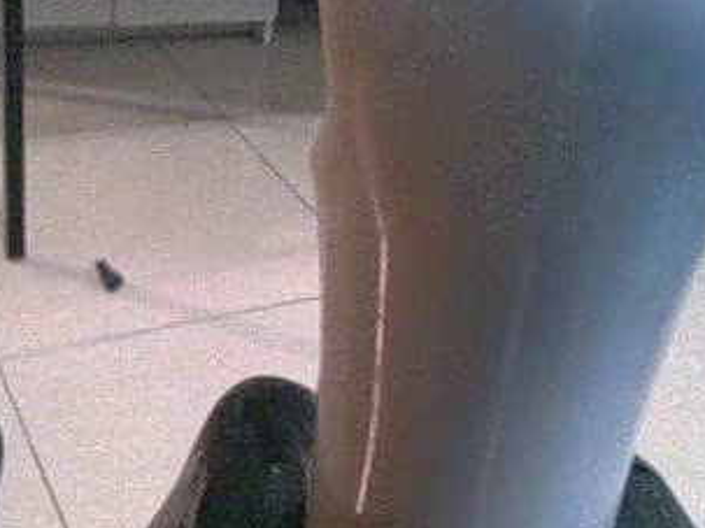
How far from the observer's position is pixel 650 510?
6.7 centimetres

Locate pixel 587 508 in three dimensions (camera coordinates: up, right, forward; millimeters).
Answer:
(-14, 14, 55)

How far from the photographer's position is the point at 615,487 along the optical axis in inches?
2.22

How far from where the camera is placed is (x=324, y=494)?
5.9cm

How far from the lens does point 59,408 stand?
1005mm

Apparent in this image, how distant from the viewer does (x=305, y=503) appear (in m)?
0.064

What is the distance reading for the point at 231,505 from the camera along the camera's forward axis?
0.065m

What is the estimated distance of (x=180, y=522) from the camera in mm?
69

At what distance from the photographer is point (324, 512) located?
0.059 meters

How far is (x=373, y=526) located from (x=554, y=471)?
1.1 centimetres

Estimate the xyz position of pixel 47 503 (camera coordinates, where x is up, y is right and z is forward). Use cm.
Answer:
(-23.3, -29.7, 89.8)
